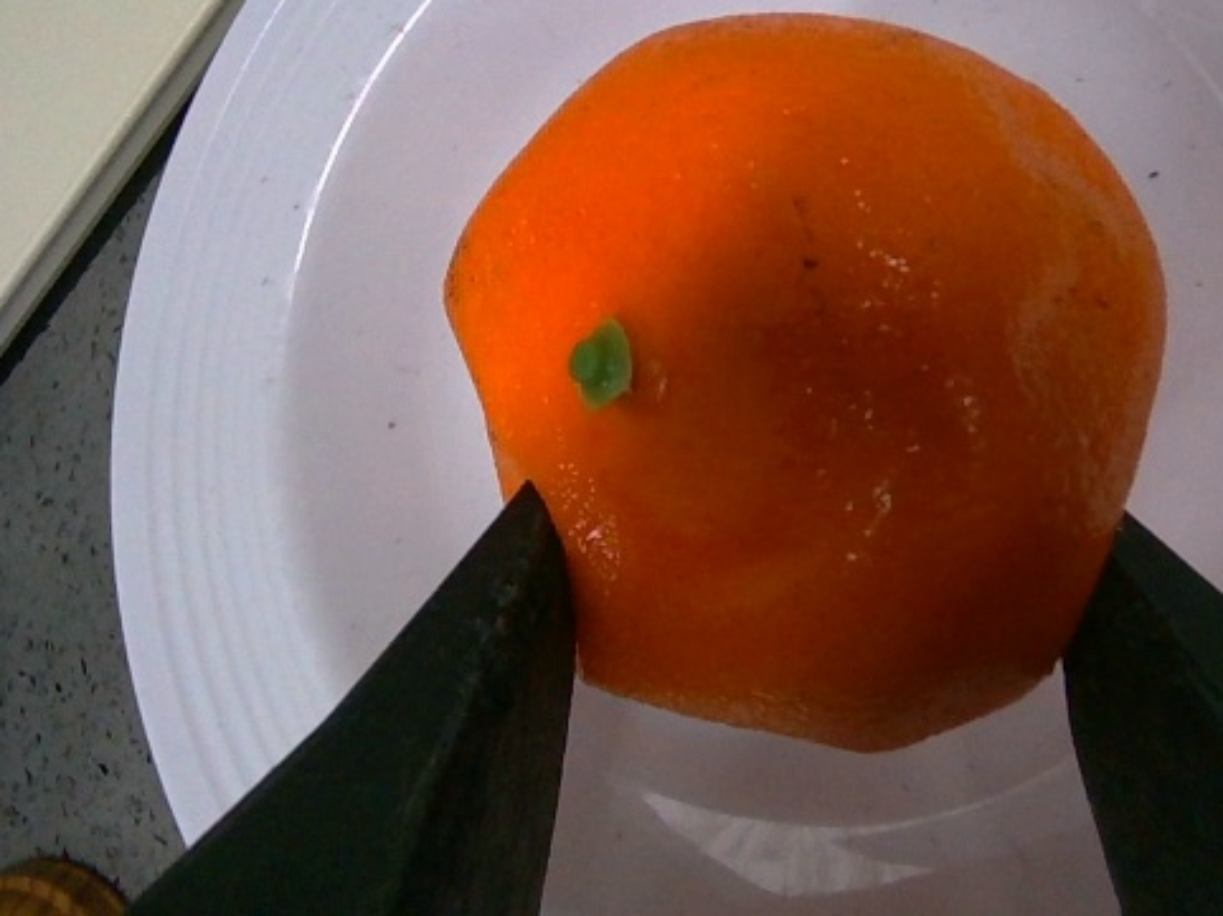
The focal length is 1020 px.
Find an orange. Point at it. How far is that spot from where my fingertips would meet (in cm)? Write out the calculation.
Where the fingertips would meet: at (811, 506), depth ~ 10.2 cm
Orange: at (853, 270), depth ~ 7.7 cm
Forward = object depth - fingertip depth = 7.7 - 10.2 = -2.5 cm
Right of the fingertips ~ 0.1 cm
Down from the fingertips ~ -2.2 cm
Distance = sqrt(forward**2 + right**2 + down**2) = sqrt((-2.5)**2 + 0.1**2 + (-2.2)**2) = 3.3 cm
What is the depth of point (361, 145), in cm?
16.9
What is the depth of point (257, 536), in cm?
15.6
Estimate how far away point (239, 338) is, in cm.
16.5
